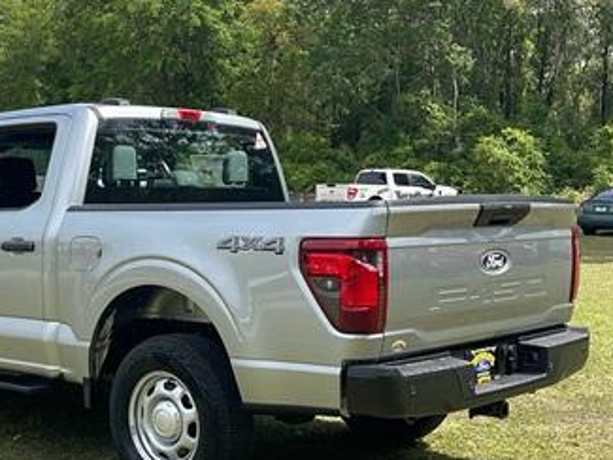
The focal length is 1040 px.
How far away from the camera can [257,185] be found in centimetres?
665

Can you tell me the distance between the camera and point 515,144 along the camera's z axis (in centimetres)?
4301

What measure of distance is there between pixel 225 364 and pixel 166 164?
168 cm

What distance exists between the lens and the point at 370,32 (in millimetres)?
46218

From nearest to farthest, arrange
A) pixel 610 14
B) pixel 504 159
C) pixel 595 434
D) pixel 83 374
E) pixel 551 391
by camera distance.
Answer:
pixel 83 374
pixel 595 434
pixel 551 391
pixel 504 159
pixel 610 14

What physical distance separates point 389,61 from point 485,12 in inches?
229

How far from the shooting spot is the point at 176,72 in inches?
1965

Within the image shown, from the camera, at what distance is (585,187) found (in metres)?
41.2

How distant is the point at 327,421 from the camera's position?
22.8 feet

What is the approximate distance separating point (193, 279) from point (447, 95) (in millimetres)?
44898

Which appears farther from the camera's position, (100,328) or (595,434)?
(595,434)

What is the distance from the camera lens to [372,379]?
4425 millimetres

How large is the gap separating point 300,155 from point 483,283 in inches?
1684

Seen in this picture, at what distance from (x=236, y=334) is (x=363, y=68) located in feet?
138

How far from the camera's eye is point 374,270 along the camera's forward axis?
4.43 m

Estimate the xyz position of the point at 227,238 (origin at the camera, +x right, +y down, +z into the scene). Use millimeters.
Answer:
(-365, 39, 4803)

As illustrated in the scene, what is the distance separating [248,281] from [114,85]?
4790cm

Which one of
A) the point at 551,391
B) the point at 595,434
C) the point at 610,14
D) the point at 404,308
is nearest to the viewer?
the point at 404,308

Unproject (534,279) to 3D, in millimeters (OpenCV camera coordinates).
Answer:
(1123, 250, 5325)

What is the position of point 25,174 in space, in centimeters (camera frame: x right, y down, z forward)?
(-166, -33, 608)

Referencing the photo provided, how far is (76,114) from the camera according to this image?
5.82 m

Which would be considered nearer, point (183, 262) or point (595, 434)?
point (183, 262)

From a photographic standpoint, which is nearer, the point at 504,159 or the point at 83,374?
the point at 83,374
